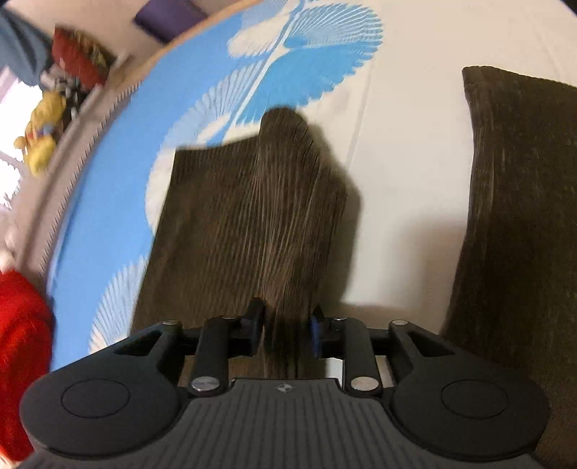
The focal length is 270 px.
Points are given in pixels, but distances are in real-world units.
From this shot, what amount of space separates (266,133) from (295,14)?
1.035 ft

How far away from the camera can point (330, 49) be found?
0.806 feet

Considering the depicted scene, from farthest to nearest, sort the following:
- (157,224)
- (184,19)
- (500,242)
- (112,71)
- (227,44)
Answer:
(112,71)
(184,19)
(227,44)
(157,224)
(500,242)

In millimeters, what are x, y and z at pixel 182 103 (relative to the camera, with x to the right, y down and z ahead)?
(-173, -235, 396)

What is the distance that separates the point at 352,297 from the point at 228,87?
0.325m

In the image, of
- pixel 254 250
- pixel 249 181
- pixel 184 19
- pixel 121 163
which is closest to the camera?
pixel 254 250

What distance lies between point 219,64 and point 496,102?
0.418 m

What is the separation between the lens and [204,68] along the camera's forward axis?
40.9cm

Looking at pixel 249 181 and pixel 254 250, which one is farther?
pixel 249 181

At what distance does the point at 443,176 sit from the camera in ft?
0.482

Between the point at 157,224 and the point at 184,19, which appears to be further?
the point at 184,19

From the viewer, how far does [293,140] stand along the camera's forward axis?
0.561ft

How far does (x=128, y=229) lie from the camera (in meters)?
0.345

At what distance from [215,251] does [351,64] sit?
0.219m

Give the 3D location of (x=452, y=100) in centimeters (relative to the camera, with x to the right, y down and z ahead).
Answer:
(12.7, -10.7, 15.5)

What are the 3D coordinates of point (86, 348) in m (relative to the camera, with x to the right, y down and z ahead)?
(-0.325, 0.175, 0.331)

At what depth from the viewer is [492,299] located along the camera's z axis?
0.096 m

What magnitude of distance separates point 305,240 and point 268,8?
489mm

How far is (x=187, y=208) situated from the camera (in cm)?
24.2

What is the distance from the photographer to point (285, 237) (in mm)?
154

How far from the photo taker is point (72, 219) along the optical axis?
0.604 metres

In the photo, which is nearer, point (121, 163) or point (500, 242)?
point (500, 242)
